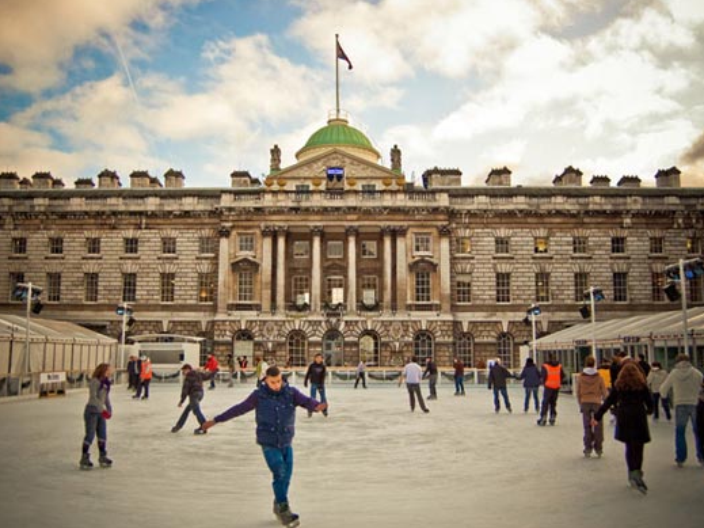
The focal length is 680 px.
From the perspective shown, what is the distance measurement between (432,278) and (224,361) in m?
16.1

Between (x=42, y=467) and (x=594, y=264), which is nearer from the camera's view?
(x=42, y=467)

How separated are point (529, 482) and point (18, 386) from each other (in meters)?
24.1

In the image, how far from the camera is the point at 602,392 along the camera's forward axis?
12423mm

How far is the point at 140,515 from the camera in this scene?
24.8ft

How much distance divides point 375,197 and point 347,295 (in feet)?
24.5

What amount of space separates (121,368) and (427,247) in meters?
23.0

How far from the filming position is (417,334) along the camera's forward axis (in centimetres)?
4830

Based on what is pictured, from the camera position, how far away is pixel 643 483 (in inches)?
356

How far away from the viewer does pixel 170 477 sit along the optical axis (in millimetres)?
9910

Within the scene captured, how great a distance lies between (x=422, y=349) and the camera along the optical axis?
1904 inches

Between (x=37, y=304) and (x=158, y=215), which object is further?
(x=158, y=215)

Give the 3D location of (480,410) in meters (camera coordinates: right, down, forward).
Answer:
(4.18, 4.76, 22.05)

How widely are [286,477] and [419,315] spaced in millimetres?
41011

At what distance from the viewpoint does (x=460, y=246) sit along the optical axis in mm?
50348

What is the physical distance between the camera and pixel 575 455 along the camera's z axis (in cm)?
1227

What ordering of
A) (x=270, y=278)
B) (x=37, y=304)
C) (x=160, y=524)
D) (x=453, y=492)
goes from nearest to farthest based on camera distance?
1. (x=160, y=524)
2. (x=453, y=492)
3. (x=37, y=304)
4. (x=270, y=278)

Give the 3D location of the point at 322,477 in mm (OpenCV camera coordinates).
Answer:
(-444, 3168, 10054)

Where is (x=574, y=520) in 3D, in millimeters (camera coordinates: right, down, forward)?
(2433, 2805, 7448)

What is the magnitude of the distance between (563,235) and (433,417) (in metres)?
34.2

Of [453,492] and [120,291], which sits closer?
[453,492]

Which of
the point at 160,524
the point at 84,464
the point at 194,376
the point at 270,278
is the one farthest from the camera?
the point at 270,278

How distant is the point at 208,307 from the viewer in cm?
4956
